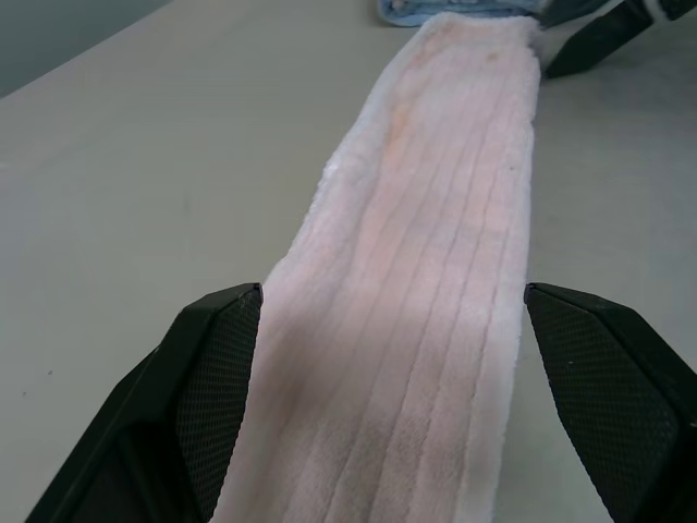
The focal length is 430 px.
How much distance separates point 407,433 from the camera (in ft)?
0.45

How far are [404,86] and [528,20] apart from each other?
14.4 centimetres

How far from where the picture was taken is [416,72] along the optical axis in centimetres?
31.9

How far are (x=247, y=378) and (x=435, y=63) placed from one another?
308 mm

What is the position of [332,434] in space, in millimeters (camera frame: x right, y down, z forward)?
(-6, 56, 140)

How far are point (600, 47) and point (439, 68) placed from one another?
11.1 cm

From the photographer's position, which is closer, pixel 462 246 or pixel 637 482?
pixel 637 482

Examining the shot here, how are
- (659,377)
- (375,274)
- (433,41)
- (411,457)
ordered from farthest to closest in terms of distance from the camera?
(433,41) → (375,274) → (411,457) → (659,377)

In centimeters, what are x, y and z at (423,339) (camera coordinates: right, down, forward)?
(2.8, 2.9, 16.4)

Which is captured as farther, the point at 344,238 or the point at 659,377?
the point at 344,238

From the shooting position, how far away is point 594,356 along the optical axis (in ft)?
0.25

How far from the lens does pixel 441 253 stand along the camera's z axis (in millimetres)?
195

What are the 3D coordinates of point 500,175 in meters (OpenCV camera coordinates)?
(0.080, -0.047, 0.229)

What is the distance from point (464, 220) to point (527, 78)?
0.15 metres

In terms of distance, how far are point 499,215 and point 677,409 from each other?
0.16 meters

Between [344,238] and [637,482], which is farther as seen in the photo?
[344,238]

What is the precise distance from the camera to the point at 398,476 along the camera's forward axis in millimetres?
130

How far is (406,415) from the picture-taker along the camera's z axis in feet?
0.47

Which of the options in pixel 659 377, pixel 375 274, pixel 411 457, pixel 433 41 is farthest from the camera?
pixel 433 41

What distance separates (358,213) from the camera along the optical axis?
0.22m

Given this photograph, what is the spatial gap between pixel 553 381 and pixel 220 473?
70mm

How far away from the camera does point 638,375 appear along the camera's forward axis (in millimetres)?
65

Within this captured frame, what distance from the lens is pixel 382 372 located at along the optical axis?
15.6 cm
